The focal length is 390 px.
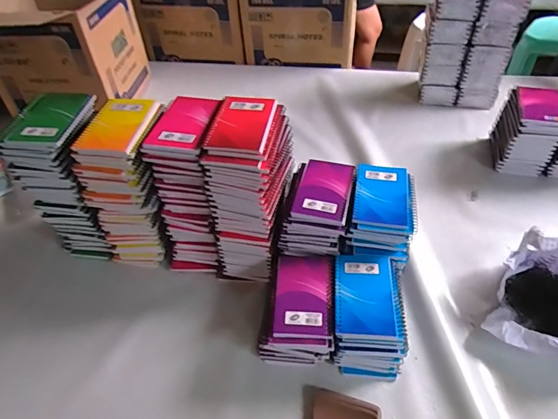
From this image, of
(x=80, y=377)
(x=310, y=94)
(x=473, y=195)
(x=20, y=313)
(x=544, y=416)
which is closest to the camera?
(x=544, y=416)

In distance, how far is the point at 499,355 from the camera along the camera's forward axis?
1.985ft

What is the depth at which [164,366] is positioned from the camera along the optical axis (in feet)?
2.039

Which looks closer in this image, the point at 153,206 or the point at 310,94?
the point at 153,206

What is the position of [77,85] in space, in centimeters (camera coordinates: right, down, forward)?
(-50.5, -31.1, 97.9)

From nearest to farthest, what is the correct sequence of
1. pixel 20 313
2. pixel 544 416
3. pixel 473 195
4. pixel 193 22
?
pixel 544 416, pixel 20 313, pixel 473 195, pixel 193 22

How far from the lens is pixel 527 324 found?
631 mm

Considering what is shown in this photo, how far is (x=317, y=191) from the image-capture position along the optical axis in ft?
2.042

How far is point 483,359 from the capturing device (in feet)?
1.984

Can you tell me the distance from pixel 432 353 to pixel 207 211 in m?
0.416

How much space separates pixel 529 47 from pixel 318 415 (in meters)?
2.224

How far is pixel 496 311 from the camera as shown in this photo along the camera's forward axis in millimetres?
648

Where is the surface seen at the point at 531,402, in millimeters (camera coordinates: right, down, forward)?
(363, 279, 562)

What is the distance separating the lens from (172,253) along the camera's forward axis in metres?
0.727

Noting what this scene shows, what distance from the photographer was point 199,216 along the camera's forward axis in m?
0.646

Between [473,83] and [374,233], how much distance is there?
0.699 m

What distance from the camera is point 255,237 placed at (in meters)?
0.621

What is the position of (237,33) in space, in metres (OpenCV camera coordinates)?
(-0.135, -0.573, 1.266)

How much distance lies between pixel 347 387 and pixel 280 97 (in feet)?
2.749

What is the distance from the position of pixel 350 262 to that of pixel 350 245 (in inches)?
1.45

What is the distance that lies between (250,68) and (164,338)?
0.959 m

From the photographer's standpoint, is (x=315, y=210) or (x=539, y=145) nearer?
(x=315, y=210)

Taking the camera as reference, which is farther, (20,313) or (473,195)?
(473,195)
